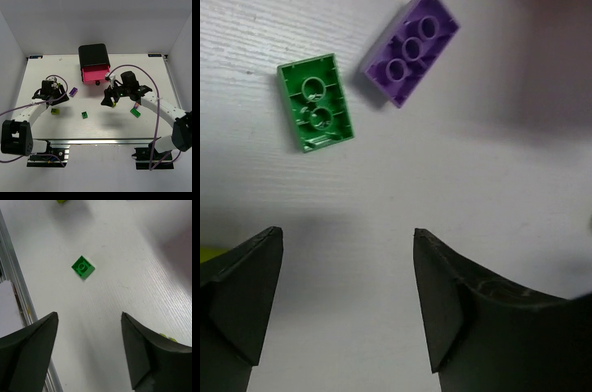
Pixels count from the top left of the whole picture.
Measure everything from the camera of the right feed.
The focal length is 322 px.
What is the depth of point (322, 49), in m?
0.191
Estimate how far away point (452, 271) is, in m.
0.091
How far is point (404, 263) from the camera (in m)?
0.254
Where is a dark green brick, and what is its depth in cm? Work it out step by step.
Pixel: (315, 103)
Opposite edges: (303, 60), (325, 146)
Apparent size = sqrt((325 - 303)^2 + (146 - 60)^2) = 89 px
True size: about 4.9 cm
Distance from the camera = focal length * true size / apparent size = 322 * 4.9 / 89 = 17.7 cm
